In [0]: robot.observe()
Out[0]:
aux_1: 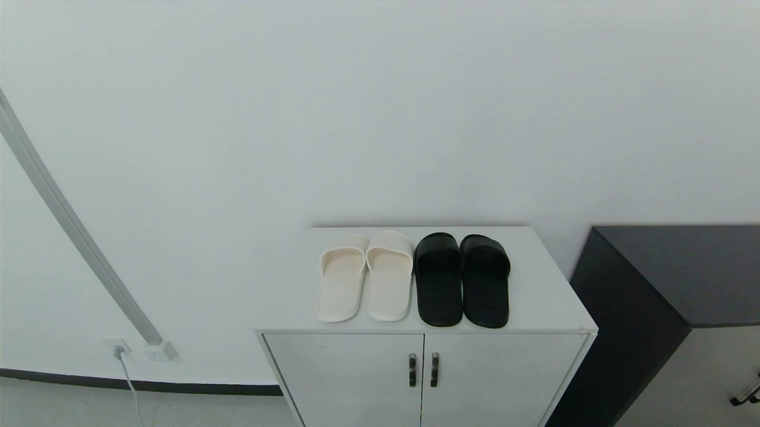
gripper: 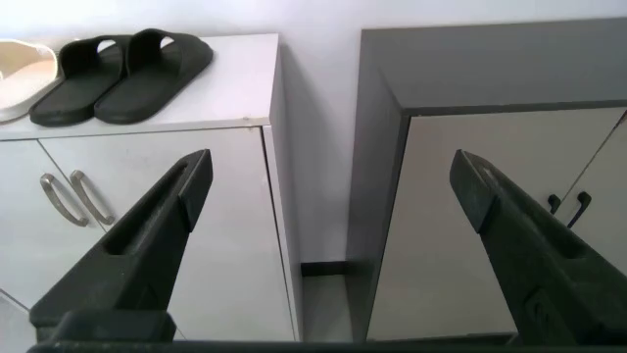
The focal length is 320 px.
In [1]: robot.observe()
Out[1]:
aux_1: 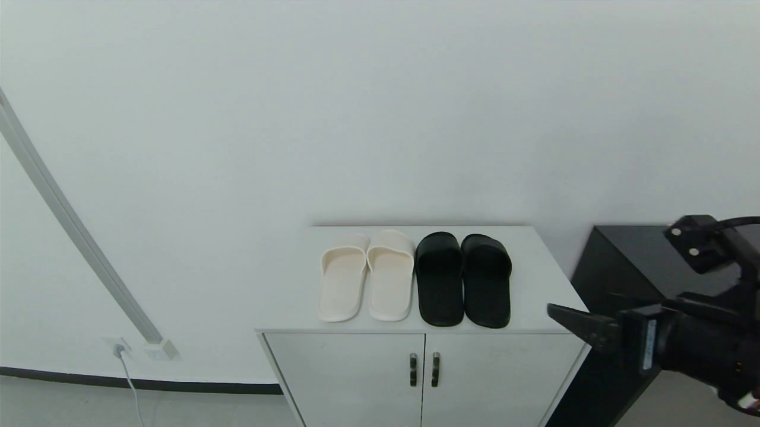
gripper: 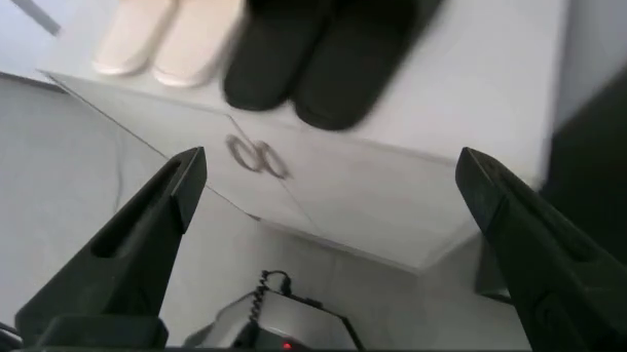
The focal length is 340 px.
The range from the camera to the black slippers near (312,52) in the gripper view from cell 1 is 40.0 centimetres.
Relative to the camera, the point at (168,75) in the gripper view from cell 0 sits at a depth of 46.9 centimetres.
